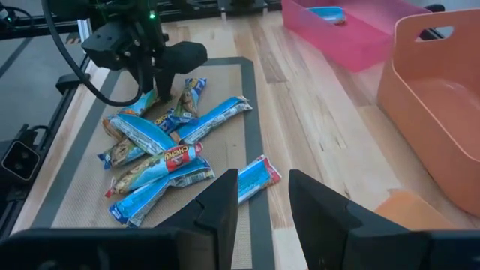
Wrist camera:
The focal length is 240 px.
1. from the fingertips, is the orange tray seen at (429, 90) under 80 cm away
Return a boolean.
True
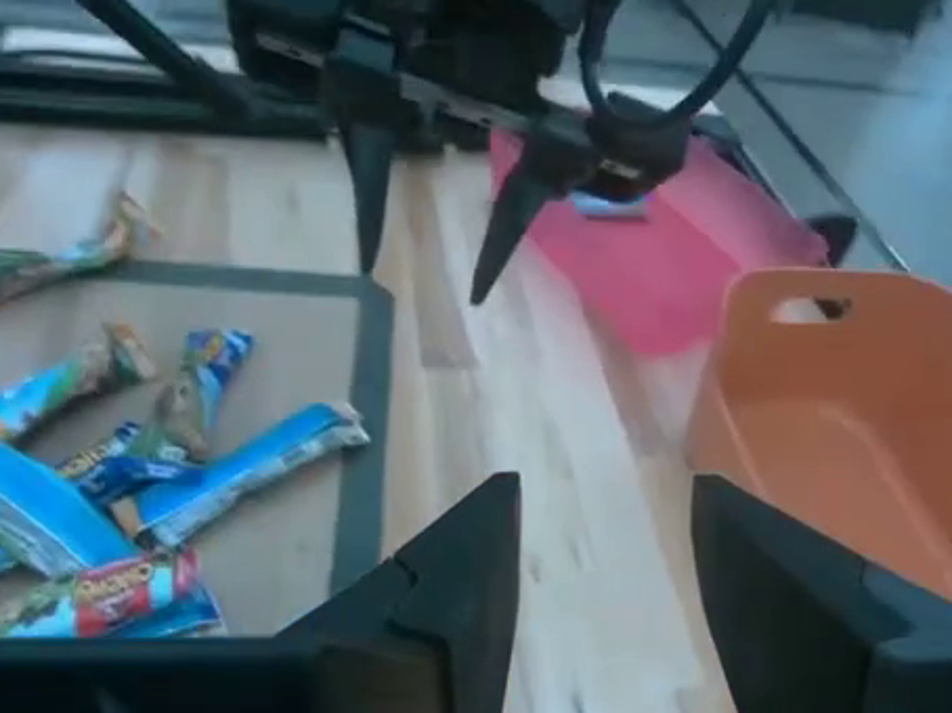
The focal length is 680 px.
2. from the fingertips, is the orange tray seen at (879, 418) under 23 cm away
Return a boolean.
False
